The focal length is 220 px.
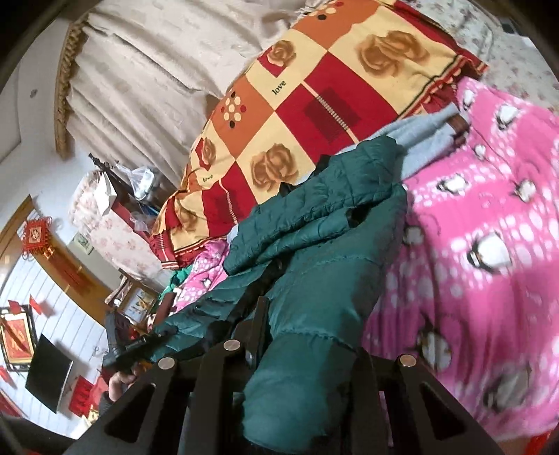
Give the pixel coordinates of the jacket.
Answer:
(332, 245)

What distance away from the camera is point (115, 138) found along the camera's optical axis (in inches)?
44.53

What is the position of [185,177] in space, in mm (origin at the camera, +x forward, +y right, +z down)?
(1063, -529, -387)

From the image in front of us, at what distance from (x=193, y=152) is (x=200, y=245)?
472 millimetres

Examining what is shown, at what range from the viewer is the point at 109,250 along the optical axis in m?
1.499

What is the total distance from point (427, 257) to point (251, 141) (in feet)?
2.258

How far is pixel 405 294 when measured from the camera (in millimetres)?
199

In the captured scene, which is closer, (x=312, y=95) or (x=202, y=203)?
(x=312, y=95)

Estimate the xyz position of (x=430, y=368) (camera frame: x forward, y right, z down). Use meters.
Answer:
(0.137, 0.134, 0.108)

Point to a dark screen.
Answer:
[48, 377]

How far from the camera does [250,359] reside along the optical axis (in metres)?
0.074

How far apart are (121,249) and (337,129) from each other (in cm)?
190.2

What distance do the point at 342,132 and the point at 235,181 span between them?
1.555 feet

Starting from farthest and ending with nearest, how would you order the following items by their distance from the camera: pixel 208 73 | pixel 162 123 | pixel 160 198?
pixel 160 198 → pixel 162 123 → pixel 208 73

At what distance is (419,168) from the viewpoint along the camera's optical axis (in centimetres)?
32.0

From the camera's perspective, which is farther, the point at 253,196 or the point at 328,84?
the point at 253,196

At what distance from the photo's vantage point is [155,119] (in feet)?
3.454

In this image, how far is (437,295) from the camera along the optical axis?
168 millimetres

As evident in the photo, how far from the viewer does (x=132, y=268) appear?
1.605m
